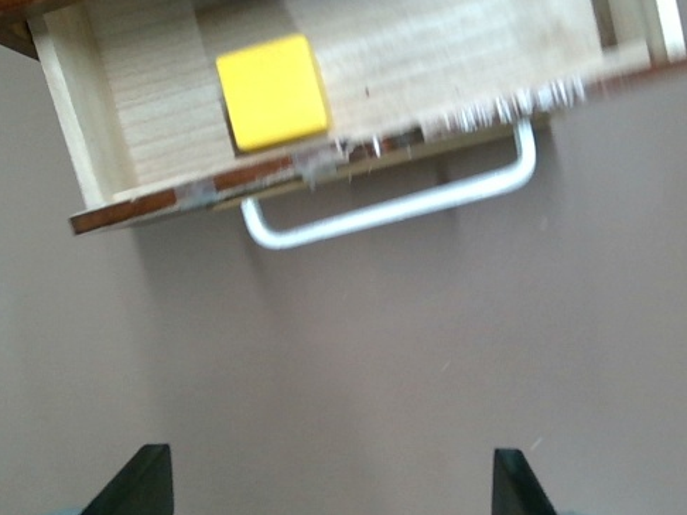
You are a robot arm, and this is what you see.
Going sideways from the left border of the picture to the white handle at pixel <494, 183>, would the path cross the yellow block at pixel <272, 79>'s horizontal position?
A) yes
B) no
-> A
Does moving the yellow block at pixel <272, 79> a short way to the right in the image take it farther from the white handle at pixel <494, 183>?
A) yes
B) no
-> B
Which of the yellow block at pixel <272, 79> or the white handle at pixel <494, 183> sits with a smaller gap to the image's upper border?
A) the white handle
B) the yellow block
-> B
